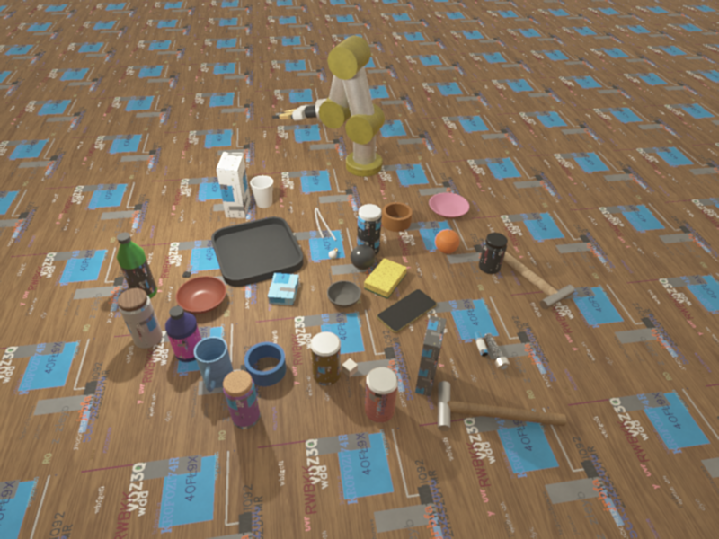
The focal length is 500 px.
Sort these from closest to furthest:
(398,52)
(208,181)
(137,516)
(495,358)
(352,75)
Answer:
(137,516) < (495,358) < (352,75) < (208,181) < (398,52)

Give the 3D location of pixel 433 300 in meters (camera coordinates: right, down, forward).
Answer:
(0.200, 0.084, 1.358)

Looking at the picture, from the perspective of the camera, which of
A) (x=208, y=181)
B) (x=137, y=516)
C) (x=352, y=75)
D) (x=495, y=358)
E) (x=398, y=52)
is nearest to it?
(x=137, y=516)

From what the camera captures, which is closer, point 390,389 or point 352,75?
point 390,389

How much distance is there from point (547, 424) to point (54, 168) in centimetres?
179.8

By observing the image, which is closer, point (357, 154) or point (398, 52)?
point (357, 154)

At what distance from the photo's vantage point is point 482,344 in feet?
4.066

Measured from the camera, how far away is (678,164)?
75.24 inches

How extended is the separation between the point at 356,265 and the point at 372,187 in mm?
441

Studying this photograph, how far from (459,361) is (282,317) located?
0.464 meters

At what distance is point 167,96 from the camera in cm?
223.5

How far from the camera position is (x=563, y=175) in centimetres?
183.8

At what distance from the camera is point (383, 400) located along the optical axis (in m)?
1.032

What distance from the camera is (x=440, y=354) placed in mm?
1237

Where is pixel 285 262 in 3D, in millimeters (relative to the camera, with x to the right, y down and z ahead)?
(-215, -20, 1460)

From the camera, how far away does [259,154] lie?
1.899 meters

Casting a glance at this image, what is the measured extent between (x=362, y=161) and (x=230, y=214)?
1.657 ft

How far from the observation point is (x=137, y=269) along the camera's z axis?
4.178ft

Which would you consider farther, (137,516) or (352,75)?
(352,75)

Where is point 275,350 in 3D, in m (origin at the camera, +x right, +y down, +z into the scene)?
(-0.200, 0.193, 1.194)

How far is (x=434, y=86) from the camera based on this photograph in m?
2.374

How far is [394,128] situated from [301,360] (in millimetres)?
1208

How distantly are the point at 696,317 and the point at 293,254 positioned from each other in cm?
112.0
